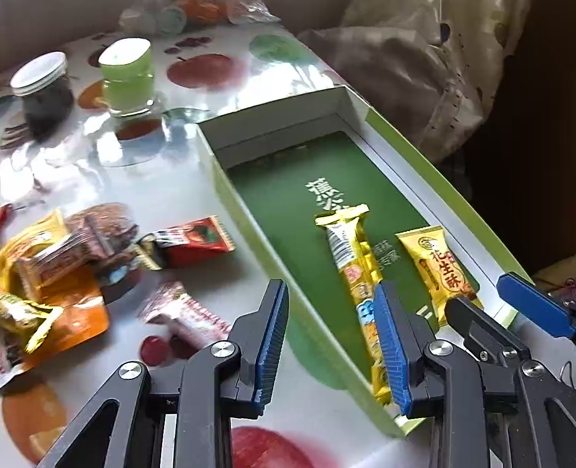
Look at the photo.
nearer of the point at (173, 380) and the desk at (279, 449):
point at (173, 380)
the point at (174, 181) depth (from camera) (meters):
0.236
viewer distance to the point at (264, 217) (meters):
0.224
